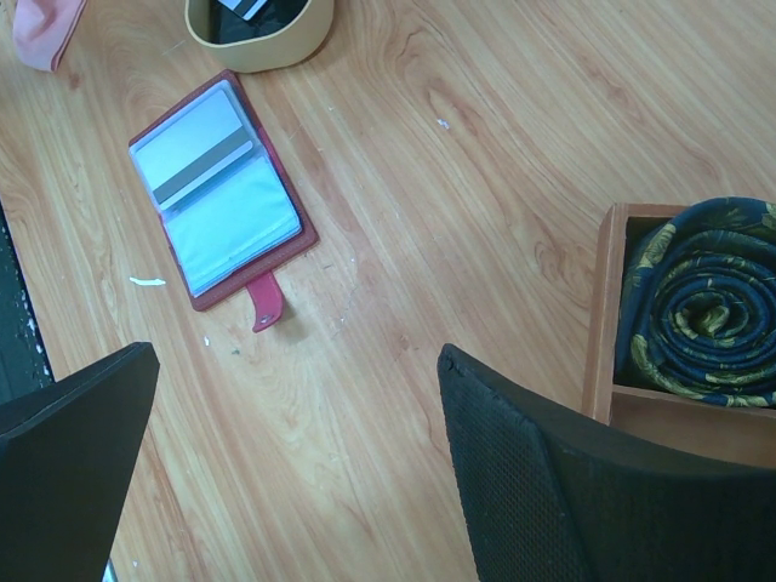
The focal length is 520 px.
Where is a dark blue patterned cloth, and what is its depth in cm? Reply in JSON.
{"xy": [725, 302], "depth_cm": 23.4}
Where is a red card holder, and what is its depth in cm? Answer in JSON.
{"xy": [254, 278], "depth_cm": 36.4}
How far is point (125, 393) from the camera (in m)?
0.128
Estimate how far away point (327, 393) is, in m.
0.336
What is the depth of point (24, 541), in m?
0.085
